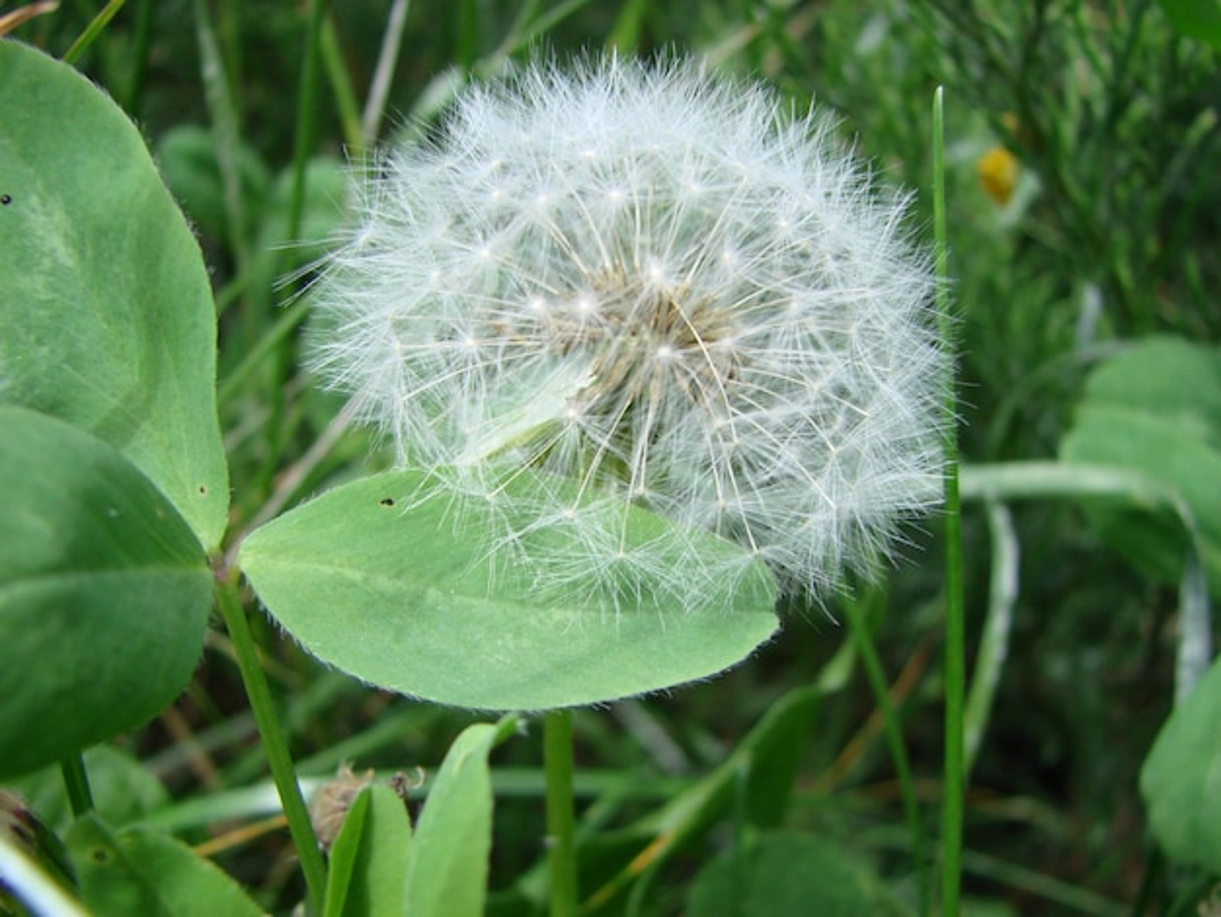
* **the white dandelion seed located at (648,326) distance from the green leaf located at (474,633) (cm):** 3
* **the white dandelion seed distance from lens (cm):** 14
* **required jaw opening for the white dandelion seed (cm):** 4
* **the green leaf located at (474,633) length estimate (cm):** 3
